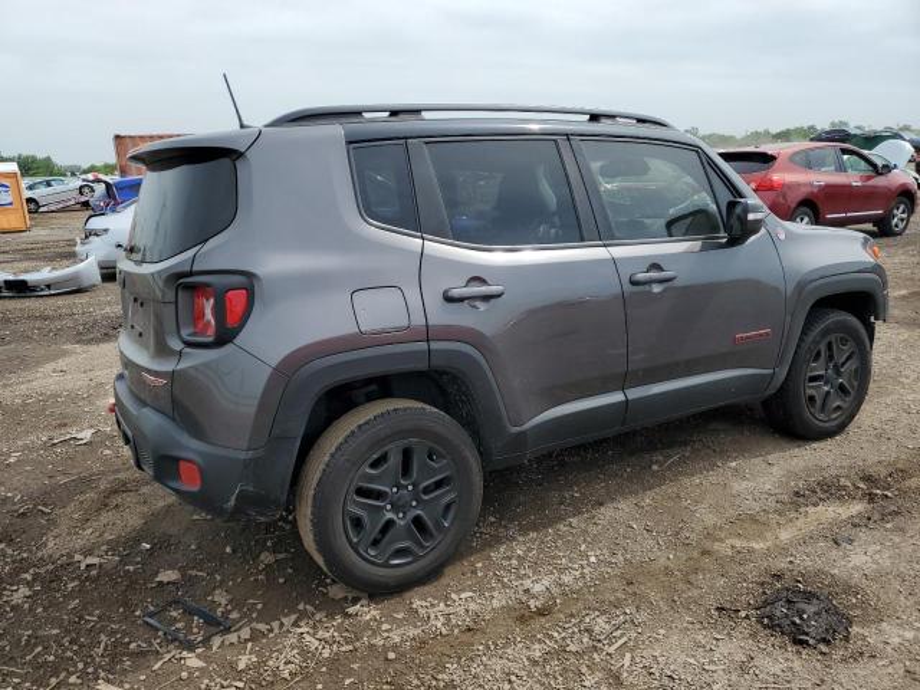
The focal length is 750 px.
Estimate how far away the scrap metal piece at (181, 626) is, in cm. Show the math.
Opposite edges: (142, 615), (232, 624)
True size ~ 34.2 cm
Size in the image = sqrt((232 - 142)**2 + (624 - 615)**2) = 90 px
Distance = focal length * true size / size in the image = 750 * 34.2 / 90 = 285.0 cm
